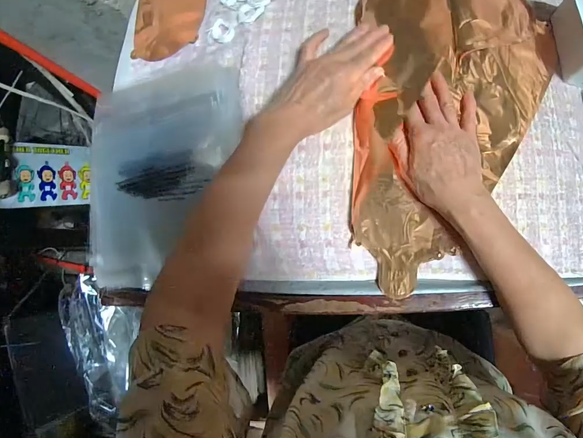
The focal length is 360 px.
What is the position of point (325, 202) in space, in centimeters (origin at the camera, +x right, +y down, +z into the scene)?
(3.8, -1.9, 40.0)

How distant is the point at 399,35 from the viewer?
1.319 feet

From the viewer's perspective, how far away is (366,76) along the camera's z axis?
379mm

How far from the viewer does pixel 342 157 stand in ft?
1.320

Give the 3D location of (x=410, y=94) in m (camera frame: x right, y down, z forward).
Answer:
(0.132, -0.146, 0.375)

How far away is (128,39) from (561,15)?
641mm

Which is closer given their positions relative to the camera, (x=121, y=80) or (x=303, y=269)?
(x=303, y=269)

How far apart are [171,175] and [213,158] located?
0.059 metres

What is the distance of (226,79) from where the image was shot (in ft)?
1.420

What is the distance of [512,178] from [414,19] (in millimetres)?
245

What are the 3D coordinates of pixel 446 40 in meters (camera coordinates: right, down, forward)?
(0.189, -0.235, 0.386)

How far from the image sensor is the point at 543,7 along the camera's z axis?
13.91 inches

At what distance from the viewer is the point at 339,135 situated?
0.407 m

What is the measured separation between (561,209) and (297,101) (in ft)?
1.104

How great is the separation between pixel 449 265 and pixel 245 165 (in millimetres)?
245

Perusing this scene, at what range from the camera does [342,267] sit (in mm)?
389

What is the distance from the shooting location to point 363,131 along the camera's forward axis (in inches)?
15.37

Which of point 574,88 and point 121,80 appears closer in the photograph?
point 574,88

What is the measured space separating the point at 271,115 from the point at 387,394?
0.928 ft

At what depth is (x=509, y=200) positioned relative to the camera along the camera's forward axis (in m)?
0.355
